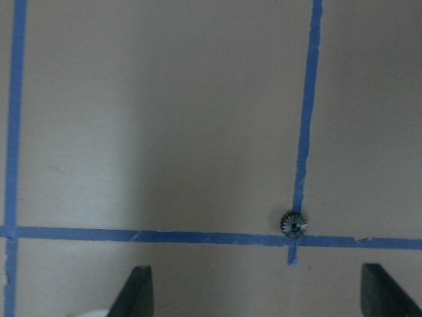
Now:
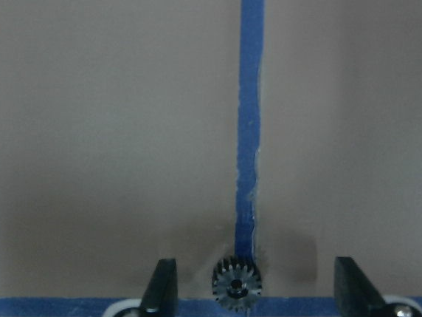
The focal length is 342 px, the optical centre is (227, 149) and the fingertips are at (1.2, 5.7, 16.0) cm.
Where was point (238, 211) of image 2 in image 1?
[295, 189]
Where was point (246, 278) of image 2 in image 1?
[299, 222]
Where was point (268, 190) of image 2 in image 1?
[311, 179]
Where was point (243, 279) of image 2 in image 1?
[297, 222]
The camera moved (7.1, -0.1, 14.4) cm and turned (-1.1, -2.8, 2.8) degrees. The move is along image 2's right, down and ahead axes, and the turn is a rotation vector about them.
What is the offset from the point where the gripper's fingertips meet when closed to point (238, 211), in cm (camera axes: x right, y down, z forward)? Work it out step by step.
Match in image 1: (295, 189)
Lens distortion: small
With the camera's turn undone = (295, 189) rotated by (1.1, 2.8, -2.8) degrees = (314, 179)
Shift in x = 314 - 238 = 76 px
Pixels from centre = 314 - 227 = 87 px
Depth = (focal length × move right - pixels from centre × move ahead) / shift = (342 × 7.1 - 87 × 14.4) / 76 = (2428.2 - 1252.8) / 76 = 1175.4 / 76 = 15.5 cm
Right of the camera = (x - centre x) × depth / focal length = (238 - 227) × 15.5 / 342 = 0.5 cm
Down from the camera = (y - centre y) × depth / focal length = (211 - 149) × 15.5 / 342 = 2.8 cm
Offset = (right, down, depth) - fingertips = (0.5, 2.8, 15.5) - (1.2, 5.7, 16.0) = (-0.7, -2.9, -0.5) cm
Would closing now pinch that exact spot? no
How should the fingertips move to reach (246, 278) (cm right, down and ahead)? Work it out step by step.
Match in image 1: (299, 222)
Lens distortion: small
With the camera's turn undone = (299, 222) rotated by (1.1, 2.8, -2.8) degrees = (320, 212)
Shift in x = 320 - 246 = 74 px
Pixels from centre = 320 - 227 = 93 px
Depth = (focal length × move right - pixels from centre × move ahead) / shift = (342 × 7.1 - 93 × 14.4) / 74 = (2428.2 - 1339.2) / 74 = 1089 / 74 = 14.7 cm
Right of the camera = (x - centre x) × depth / focal length = (246 - 227) × 14.7 / 342 = 0.8 cm
Down from the camera = (y - centre y) × depth / focal length = (278 - 149) × 14.7 / 342 = 5.5 cm
Offset = (right, down, depth) - fingertips = (0.8, 5.5, 14.7) - (1.2, 5.7, 16.0) = (-0.4, -0.2, -1.3) cm
Would closing now pinch that exact spot? yes
